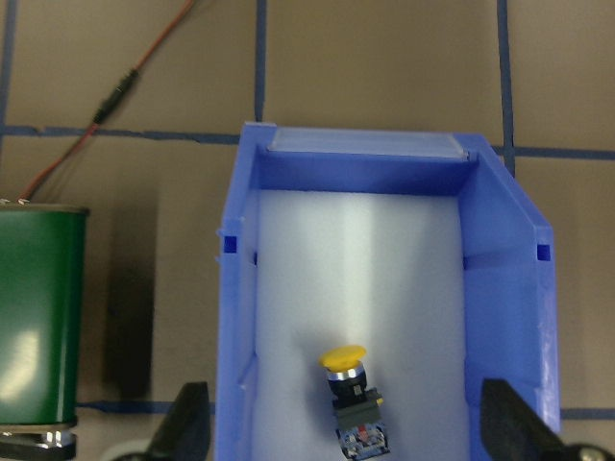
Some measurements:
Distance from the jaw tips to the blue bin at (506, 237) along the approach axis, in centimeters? 15.6 centimeters
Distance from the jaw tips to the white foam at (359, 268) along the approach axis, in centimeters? 21.8 centimeters
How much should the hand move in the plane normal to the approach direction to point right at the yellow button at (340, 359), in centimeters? 1.1 centimeters to the right, 5.8 centimeters down
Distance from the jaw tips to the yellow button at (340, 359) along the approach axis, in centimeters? 16.9 centimeters
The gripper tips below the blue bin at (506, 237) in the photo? yes
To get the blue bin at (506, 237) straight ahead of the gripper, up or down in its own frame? up
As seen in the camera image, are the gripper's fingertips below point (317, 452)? no
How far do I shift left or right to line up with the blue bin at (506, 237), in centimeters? 12.5 centimeters to the right
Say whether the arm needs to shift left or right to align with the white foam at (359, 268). right
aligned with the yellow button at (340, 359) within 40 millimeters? no
